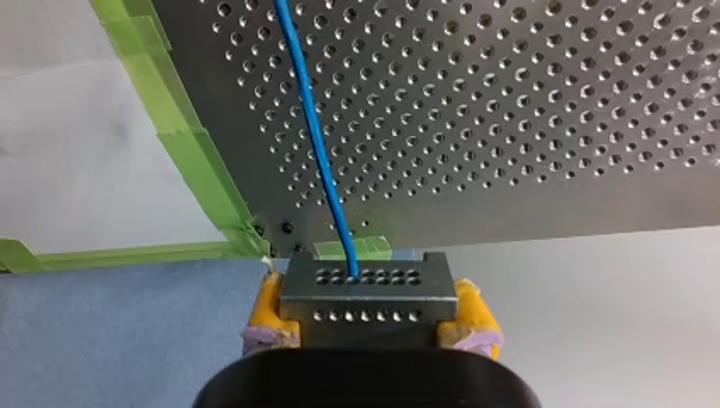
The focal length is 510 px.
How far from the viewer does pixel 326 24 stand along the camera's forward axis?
0.328 meters

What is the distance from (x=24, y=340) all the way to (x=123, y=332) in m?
0.131

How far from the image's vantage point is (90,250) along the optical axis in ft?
1.790

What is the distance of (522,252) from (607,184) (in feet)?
0.615

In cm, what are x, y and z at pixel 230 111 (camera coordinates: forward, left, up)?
(38.5, 9.9, 8.0)

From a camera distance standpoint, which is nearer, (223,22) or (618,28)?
(618,28)

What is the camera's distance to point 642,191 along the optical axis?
1.267 feet

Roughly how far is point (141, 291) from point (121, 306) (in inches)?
1.45

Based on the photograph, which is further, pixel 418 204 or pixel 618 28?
pixel 418 204

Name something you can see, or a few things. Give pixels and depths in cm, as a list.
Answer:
- connector [365,281]: 12.3 cm
- perforated metal table [508,109]: 35.2 cm
- flat blue mat [111,332]: 65.7 cm

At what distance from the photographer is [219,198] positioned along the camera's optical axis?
453 millimetres

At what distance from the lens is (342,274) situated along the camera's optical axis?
0.125m

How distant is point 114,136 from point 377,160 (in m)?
0.218

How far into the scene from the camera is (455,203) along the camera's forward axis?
1.374 feet

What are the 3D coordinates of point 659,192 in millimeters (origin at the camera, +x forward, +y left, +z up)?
(385, -223, 19)

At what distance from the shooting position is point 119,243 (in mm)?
526

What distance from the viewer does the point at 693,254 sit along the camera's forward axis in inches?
20.18

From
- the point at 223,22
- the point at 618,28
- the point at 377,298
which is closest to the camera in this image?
the point at 377,298
